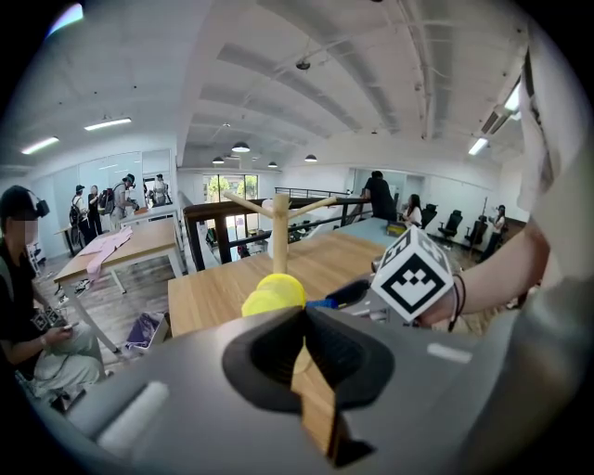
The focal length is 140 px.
[request] In terms of distance to the camera, which is greater: the point at (x=257, y=136) or the point at (x=378, y=159)?
[reply] the point at (x=257, y=136)
[request] Compute the depth of the point at (x=208, y=327) in camera coordinates. Use feet. No need to be exact.
[reply] 1 ft
[request] What's the depth to the point at (x=294, y=246) in feet? No need to be exact.
[reply] 3 ft
[request] Tell me whether the point at (x=227, y=168) is closer to the camera than the point at (x=189, y=174). Write 1 for yes and 0 for no.
[reply] 0
